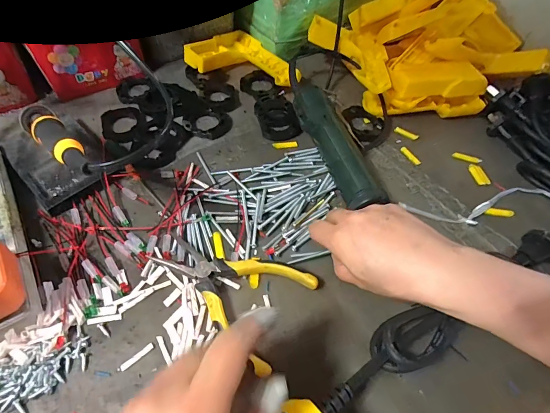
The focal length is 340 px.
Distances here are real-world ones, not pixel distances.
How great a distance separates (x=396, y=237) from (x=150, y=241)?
22.8 cm

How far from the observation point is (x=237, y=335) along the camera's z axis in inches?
6.86

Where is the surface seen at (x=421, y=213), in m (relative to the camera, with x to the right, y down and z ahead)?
(0.159, 0.008, 0.384)

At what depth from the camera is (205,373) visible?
15.9cm

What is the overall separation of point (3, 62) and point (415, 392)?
0.555 metres

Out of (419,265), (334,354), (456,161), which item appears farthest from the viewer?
(456,161)

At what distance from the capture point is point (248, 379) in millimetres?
261

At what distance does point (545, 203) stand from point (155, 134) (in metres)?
0.470

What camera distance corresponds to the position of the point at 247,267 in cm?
31.1

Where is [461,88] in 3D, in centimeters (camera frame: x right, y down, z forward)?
(24.2, -15.4, 46.1)

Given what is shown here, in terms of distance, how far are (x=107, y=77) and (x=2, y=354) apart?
36.1cm

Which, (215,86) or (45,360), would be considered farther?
(215,86)

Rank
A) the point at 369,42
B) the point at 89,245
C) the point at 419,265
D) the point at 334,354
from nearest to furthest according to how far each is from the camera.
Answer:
the point at 419,265
the point at 334,354
the point at 89,245
the point at 369,42

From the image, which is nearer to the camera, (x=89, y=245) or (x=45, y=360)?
(x=45, y=360)

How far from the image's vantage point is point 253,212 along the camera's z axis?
0.367m

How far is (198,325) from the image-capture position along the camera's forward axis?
29.2cm

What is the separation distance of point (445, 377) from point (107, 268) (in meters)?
0.309

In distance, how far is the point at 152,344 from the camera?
0.918 feet

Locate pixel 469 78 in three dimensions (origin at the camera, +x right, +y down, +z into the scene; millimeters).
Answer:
(251, -166, 458)

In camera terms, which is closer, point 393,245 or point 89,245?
point 393,245

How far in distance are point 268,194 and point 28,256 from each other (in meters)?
0.243

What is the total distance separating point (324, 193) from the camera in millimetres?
393

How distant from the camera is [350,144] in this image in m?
0.389
